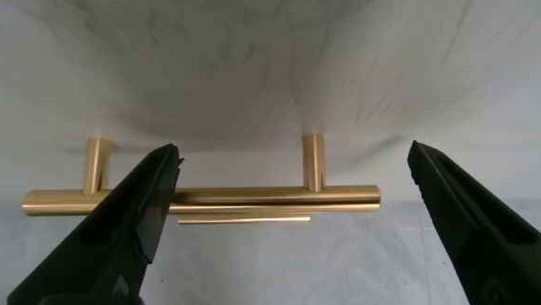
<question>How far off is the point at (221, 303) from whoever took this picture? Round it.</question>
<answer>Somewhere near 20 inches.</answer>
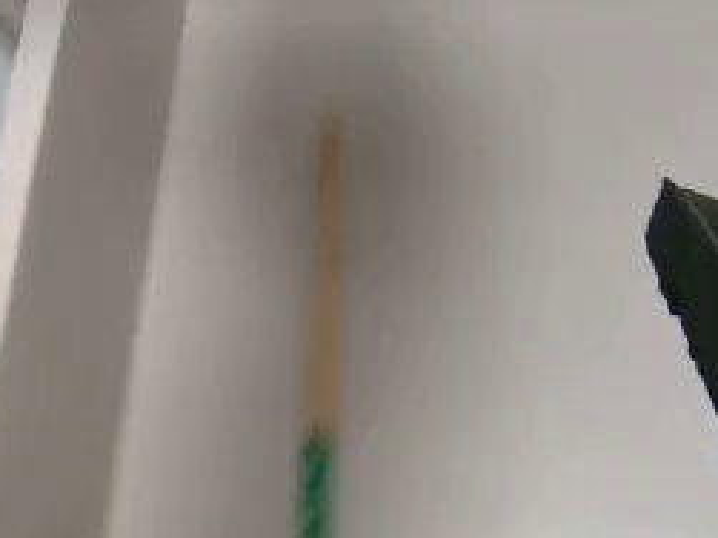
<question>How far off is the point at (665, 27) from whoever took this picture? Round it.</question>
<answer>Somewhere near 20 inches.</answer>
